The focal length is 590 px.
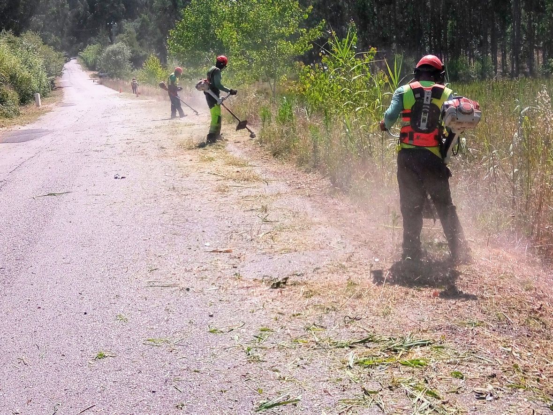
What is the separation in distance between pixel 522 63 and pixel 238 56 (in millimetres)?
34490

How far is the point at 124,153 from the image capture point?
13.0 m

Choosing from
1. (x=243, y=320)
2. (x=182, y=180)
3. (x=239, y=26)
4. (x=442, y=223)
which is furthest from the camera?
(x=239, y=26)

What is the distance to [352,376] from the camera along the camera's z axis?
3467 millimetres

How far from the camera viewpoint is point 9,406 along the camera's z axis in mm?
3398

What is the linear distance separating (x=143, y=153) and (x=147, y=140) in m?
2.25

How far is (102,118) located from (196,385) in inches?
849

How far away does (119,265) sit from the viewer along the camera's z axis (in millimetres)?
5723

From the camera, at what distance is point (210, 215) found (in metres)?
7.44

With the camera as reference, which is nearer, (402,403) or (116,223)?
(402,403)

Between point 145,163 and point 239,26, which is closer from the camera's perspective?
point 145,163

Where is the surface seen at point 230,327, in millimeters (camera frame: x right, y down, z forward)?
(-328, 856, 4242)

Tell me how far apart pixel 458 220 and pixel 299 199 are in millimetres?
3172

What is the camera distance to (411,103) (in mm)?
4984

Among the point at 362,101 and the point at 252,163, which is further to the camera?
the point at 252,163

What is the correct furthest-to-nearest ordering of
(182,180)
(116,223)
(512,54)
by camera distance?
(512,54) > (182,180) > (116,223)

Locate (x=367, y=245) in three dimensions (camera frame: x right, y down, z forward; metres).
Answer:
(0.91, 0.38, 5.95)

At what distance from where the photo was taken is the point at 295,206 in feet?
25.3

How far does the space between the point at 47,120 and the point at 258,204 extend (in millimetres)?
19386

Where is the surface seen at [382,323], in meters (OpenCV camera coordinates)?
(0.74, 0.81, 4.16)

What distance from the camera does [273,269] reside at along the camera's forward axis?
5418 mm

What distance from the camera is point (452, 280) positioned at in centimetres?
484

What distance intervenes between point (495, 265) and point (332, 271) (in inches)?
54.2
